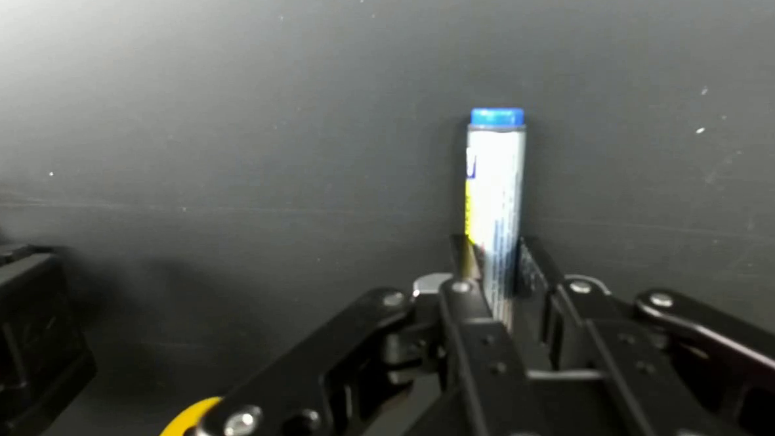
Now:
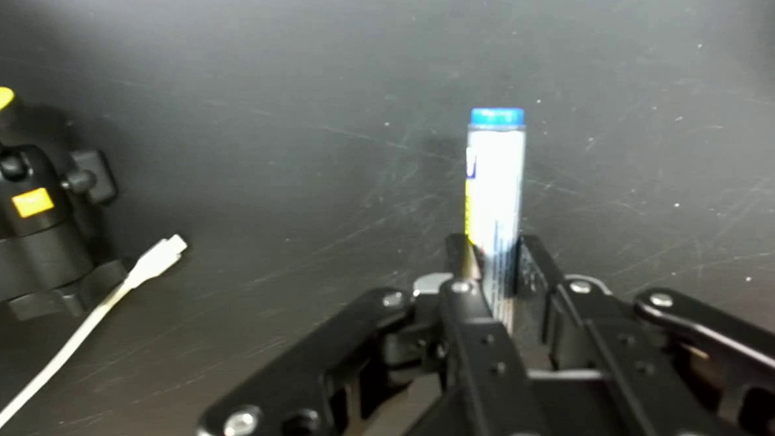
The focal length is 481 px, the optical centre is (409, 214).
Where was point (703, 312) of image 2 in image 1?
on the gripper
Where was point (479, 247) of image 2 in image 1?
moved
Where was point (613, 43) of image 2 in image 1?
out of view
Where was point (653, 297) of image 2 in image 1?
on the gripper
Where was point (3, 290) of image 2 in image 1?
out of view
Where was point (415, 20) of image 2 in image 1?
[640, 264]
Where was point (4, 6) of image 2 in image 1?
[212, 298]
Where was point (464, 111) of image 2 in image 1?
hidden
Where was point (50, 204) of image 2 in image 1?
out of view
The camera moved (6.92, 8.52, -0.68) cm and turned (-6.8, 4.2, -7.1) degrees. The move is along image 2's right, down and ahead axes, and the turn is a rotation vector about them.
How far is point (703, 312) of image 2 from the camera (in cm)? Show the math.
In image 1: it moves with the camera, so can't triangulate
Depth ~ 11.5 cm
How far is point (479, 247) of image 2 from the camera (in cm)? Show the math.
In image 1: it moved, so can't triangulate
Depth ~ 16.3 cm
